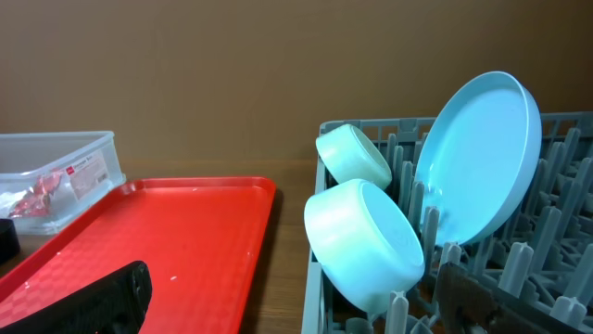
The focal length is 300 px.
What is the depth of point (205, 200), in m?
0.51
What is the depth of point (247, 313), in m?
0.30
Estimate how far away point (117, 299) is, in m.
0.08
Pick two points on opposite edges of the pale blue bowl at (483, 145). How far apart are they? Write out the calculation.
True span ≈ 17.3 cm
Opposite edges: (440, 245), (514, 78)
Apparent span = sqrt((514 - 440)^2 + (245 - 78)^2) = 183 px
